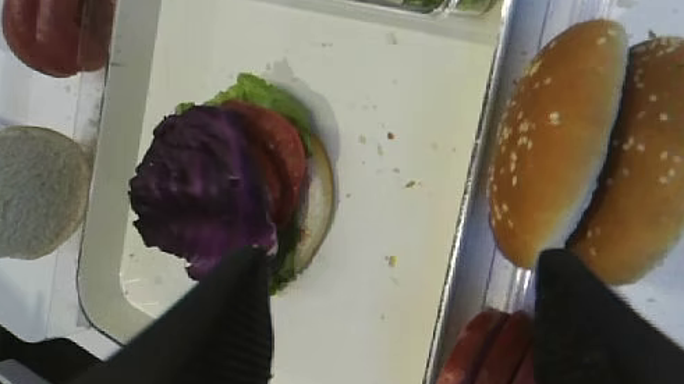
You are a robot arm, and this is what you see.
The lateral offset of the cabbage at column 197, row 188 from the gripper fingertips is 9.8 cm to the left.
Only counting the approach direction, the cabbage at column 197, row 188 is forward of the fingertip plane by 19.5 cm.
